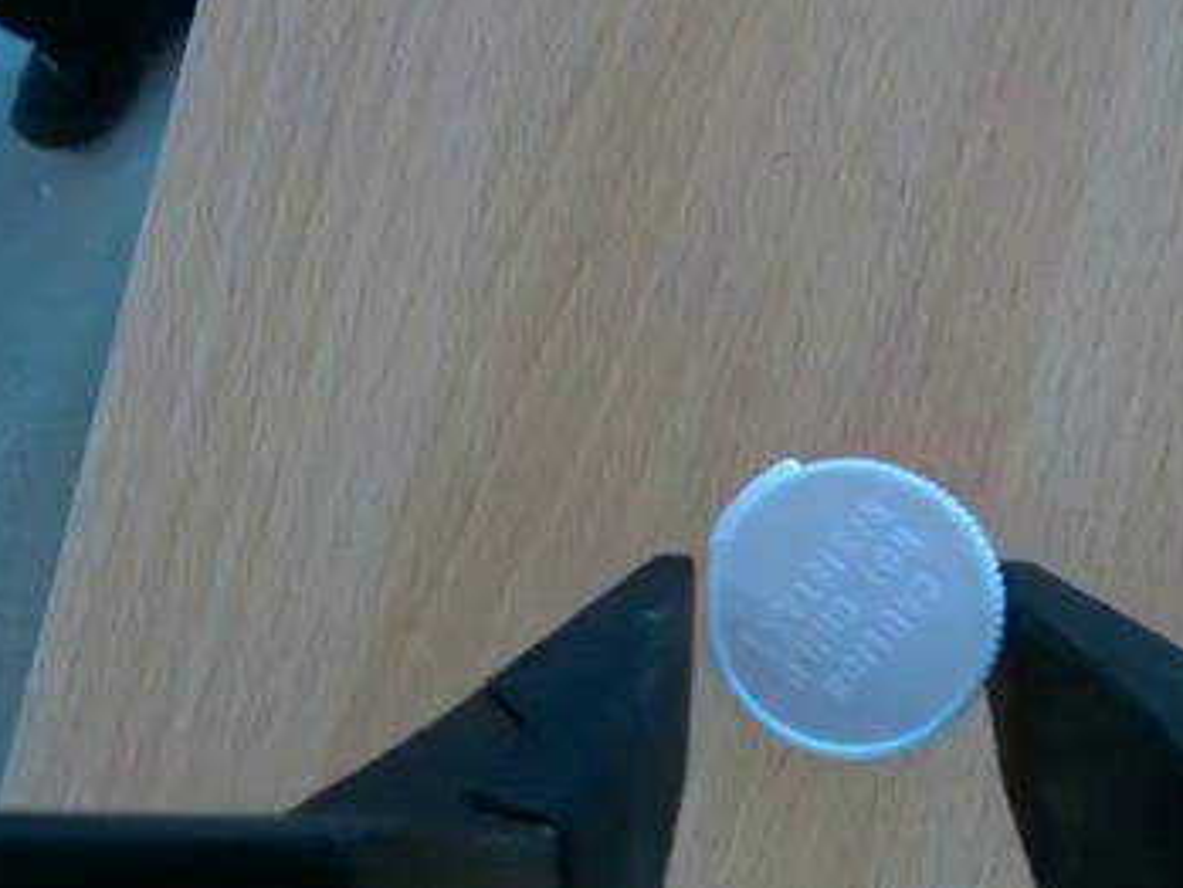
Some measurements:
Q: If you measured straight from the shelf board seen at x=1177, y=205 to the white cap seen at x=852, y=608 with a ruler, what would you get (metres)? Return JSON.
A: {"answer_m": 0.090}
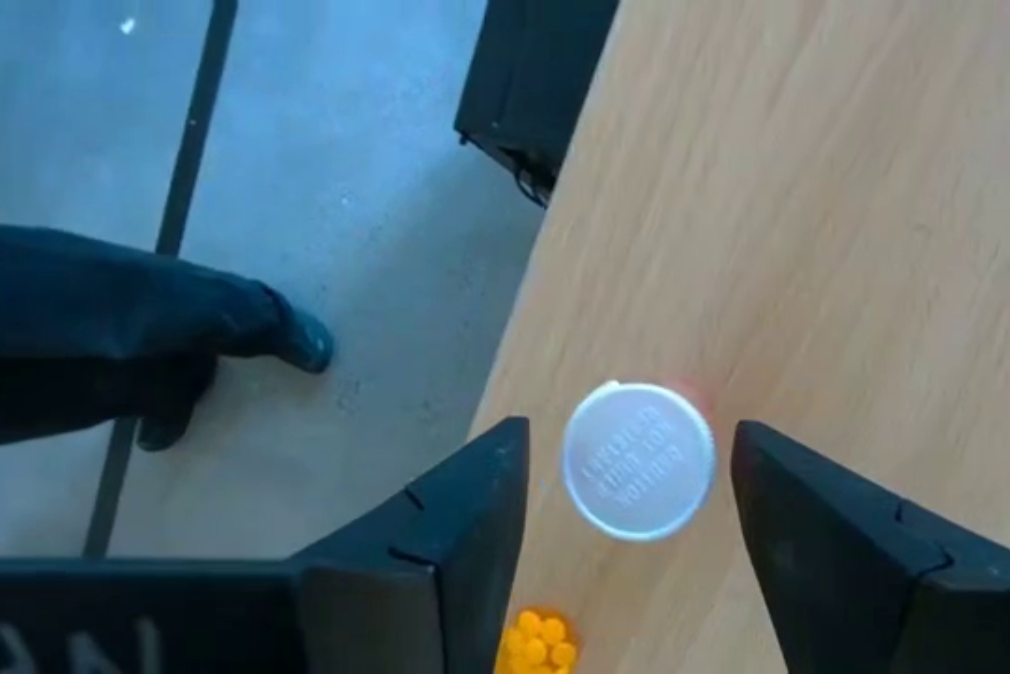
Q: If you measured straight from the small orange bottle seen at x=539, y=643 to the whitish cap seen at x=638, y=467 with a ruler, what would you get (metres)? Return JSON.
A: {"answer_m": 0.095}
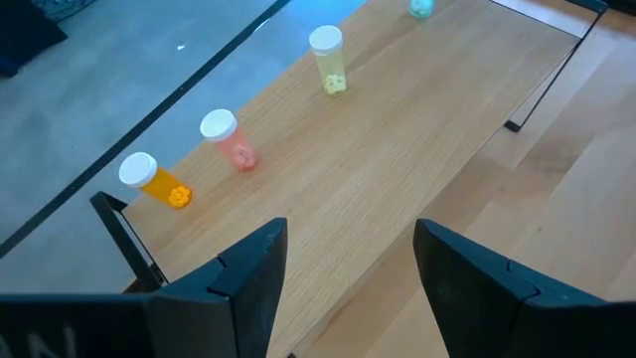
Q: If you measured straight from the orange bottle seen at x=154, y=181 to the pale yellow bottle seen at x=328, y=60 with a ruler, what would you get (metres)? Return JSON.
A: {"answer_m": 0.169}
